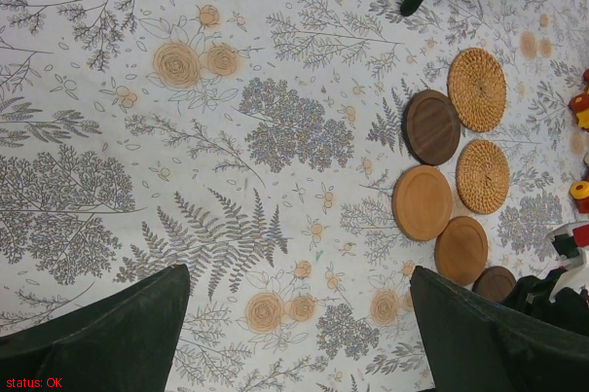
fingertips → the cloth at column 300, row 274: 24.0 cm.
